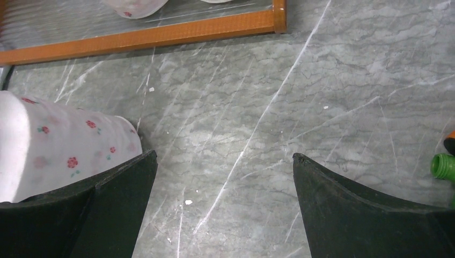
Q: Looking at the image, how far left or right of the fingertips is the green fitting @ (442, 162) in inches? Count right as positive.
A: +6.6
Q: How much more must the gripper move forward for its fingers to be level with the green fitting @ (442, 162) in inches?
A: 0.5
